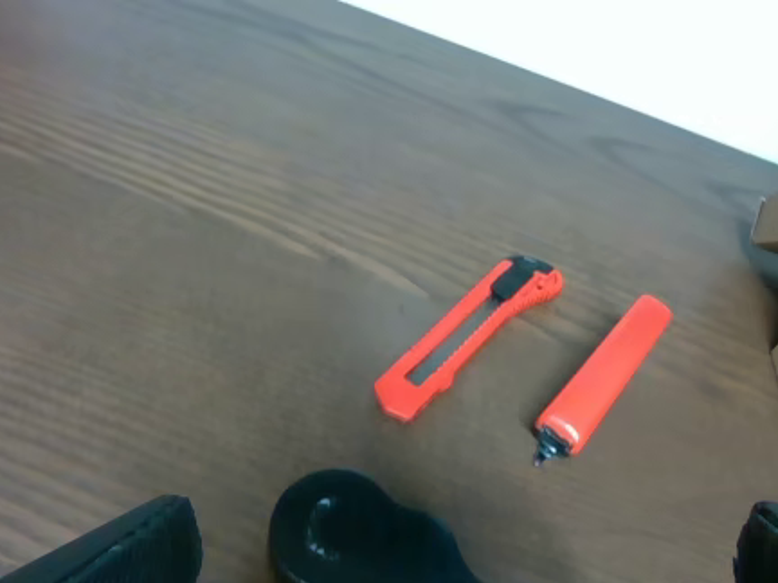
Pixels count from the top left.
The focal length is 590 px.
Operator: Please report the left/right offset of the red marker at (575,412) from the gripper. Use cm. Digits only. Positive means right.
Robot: 4.8
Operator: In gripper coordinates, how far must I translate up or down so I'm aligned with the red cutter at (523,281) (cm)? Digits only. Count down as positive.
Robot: 4.9
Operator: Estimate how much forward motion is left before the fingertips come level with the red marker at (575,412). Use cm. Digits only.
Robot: 14.2
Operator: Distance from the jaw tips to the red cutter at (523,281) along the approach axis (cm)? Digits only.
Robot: 23.3
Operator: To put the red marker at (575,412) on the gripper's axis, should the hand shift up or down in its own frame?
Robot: down
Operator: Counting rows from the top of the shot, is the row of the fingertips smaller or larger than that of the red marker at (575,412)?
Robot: larger
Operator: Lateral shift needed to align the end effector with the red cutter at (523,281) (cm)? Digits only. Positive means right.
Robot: 3.2
